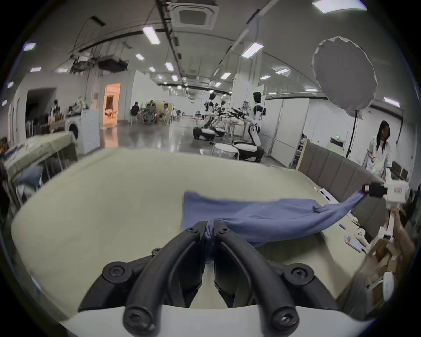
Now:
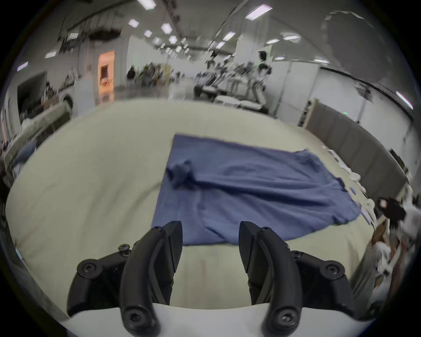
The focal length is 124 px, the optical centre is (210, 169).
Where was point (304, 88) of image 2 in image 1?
[296, 124]
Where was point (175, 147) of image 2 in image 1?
[183, 217]
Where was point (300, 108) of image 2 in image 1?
[293, 145]
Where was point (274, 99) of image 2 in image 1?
[269, 139]
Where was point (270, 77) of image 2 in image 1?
[265, 118]
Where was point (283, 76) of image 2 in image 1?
[276, 113]
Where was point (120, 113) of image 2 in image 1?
[129, 168]
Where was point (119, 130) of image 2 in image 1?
[132, 192]
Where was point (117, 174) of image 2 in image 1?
[141, 239]
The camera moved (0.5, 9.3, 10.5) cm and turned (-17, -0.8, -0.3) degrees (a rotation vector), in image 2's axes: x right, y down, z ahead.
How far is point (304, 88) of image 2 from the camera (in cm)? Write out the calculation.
Match in image 1: (296, 124)
Lens distortion: too large to triangulate
Depth by eye ≈ 185.3 cm
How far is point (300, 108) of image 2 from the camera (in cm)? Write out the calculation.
Match in image 1: (293, 145)
Lens distortion: too large to triangulate
Depth by eye ≈ 209.5 cm
